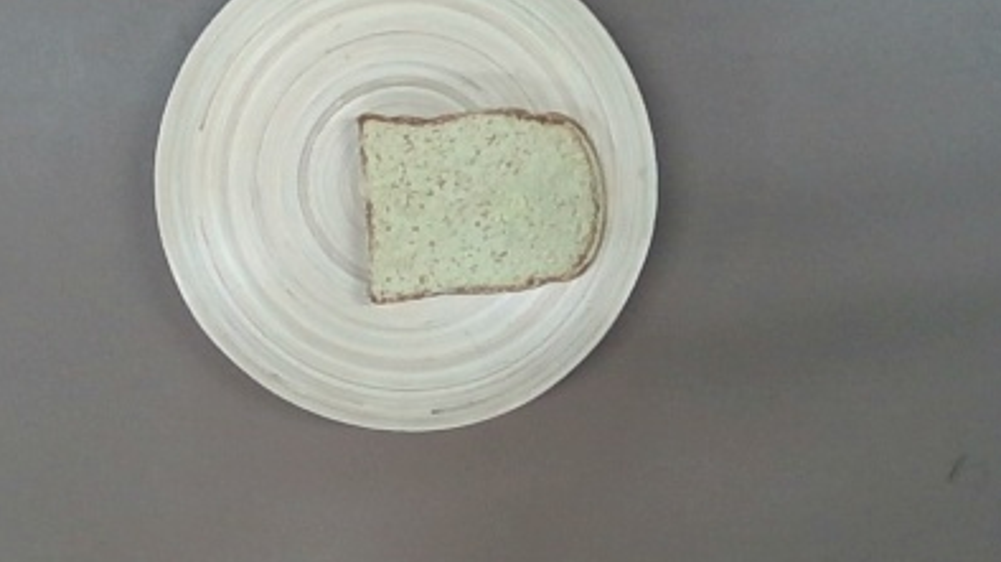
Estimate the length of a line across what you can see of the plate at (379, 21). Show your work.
Actual span ≈ 30.3 cm
Edge pixels: (156, 179), (656, 179)
Apparent span = 656 - 156 = 500 px
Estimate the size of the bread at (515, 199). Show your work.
Actual span ≈ 14.4 cm
Edge pixels: (366, 209), (602, 194)
Apparent span = √((602 - 366)² + (209 - 194)²) = 236 px
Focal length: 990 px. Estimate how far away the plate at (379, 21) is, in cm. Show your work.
Distance from the camera = focal length × actual span / apparent span = 990 × 30.3 / 500 = 60.0 cm
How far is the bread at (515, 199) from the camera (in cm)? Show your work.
Distance from the camera = focal length × actual span / apparent span = 990 × 14.4 / 236 = 60.4 cm
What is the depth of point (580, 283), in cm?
59.9
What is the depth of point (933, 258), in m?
0.620
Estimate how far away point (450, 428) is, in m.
0.662
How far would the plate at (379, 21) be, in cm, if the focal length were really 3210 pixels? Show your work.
Distance from the camera = focal length × actual span / apparent span = 3210 × 30.3 / 500 = 194.5 cm
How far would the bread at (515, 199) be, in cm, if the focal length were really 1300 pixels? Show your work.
Distance from the camera = focal length × actual span / apparent span = 1300 × 14.4 / 236 = 79.3 cm
